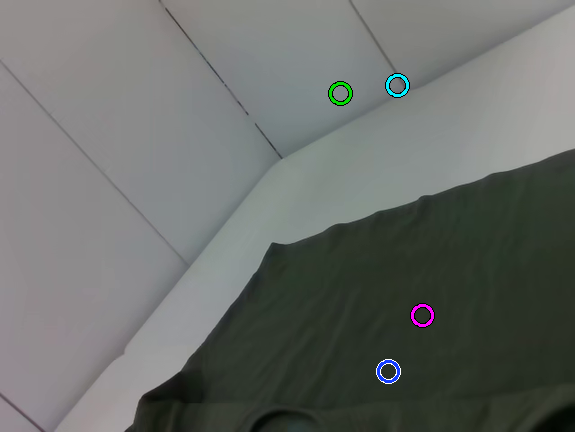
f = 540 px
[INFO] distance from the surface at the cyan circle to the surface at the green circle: 0.129 m
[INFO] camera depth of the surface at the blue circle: 0.425 m
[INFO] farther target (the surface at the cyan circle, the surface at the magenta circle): The surface at the cyan circle
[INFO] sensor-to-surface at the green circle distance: 1.139 m
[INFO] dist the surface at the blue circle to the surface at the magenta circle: 0.058 m
